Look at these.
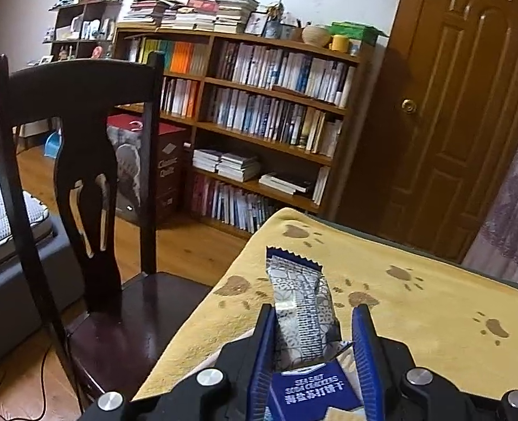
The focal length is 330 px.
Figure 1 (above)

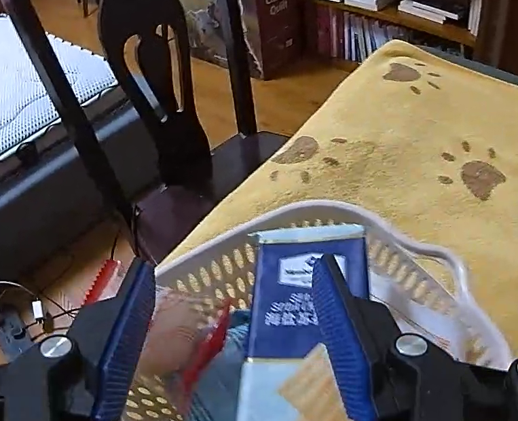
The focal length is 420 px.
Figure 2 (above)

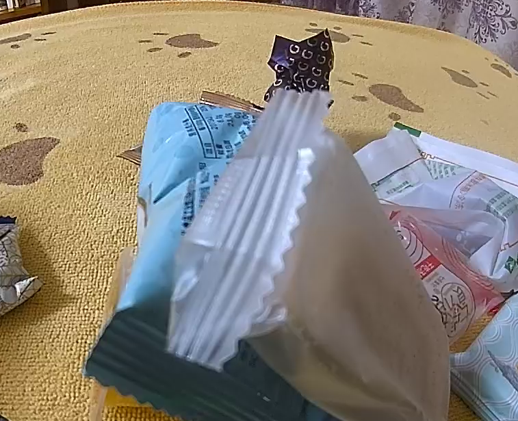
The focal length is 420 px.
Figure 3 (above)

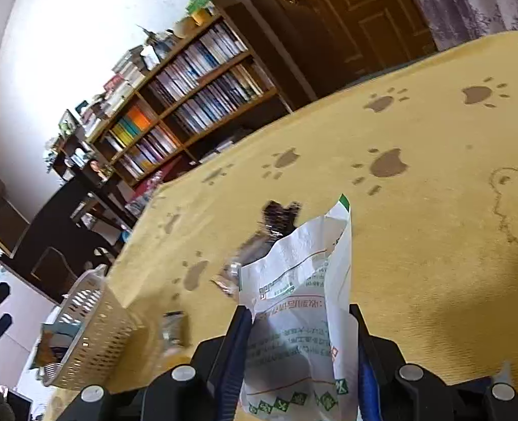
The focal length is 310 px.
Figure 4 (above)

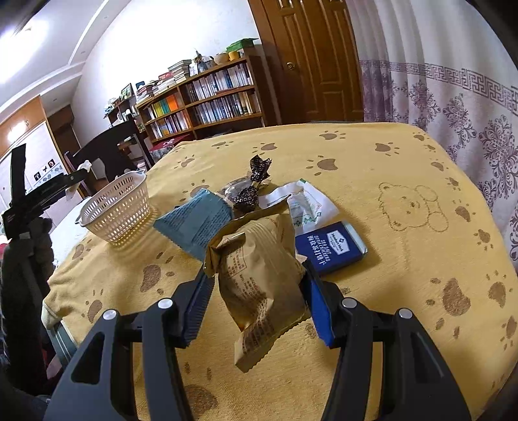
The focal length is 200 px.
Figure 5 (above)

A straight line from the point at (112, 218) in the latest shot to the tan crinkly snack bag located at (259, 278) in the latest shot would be 0.31 metres long.
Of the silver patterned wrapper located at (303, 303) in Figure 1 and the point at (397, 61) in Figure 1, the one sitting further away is the point at (397, 61) in Figure 1.
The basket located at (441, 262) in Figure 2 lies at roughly 0.20 metres from the camera.
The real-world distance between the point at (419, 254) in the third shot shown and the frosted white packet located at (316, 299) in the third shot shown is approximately 0.09 metres.
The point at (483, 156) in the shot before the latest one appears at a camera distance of 0.21 metres.
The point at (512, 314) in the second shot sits 0.24 metres from the camera.
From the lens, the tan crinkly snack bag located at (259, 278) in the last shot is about 0.09 metres away.
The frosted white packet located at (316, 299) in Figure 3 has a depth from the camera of 0.06 metres.
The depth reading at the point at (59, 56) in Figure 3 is 0.30 metres.
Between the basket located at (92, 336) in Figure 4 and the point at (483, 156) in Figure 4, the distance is 0.43 metres.
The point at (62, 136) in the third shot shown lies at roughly 0.21 metres from the camera.
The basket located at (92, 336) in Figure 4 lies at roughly 0.29 metres from the camera.
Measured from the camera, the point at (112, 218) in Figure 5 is 0.27 metres away.
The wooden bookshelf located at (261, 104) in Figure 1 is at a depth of 1.70 metres.
